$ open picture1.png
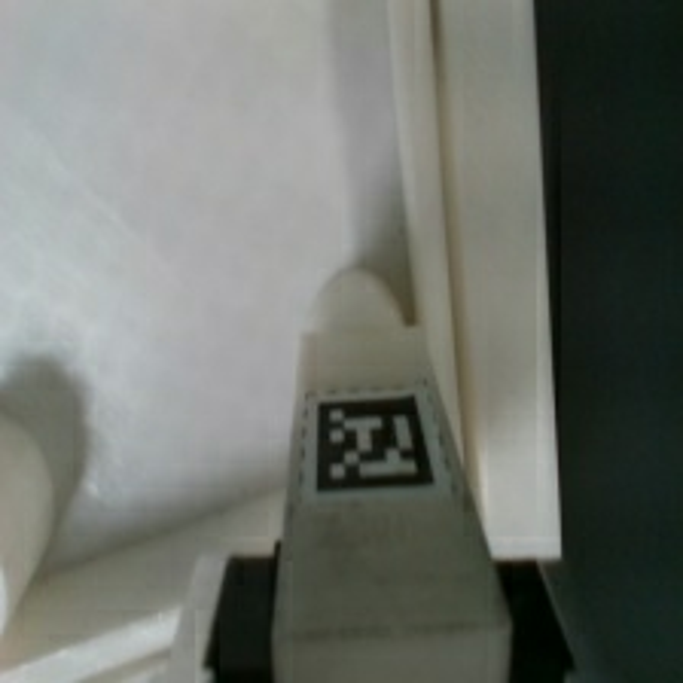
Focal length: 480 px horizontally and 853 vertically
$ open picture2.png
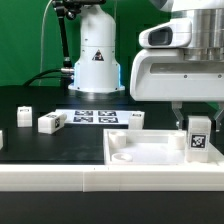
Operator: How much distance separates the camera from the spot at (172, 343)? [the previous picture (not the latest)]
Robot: By my estimate, the spot at (172, 343) is 14.5 cm from the camera.
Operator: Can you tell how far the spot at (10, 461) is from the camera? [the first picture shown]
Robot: The camera is separated from the spot at (10, 461) by 14.3 cm.
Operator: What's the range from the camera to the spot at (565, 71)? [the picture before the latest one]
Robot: The estimated depth of the spot at (565, 71) from the camera is 13.7 cm.
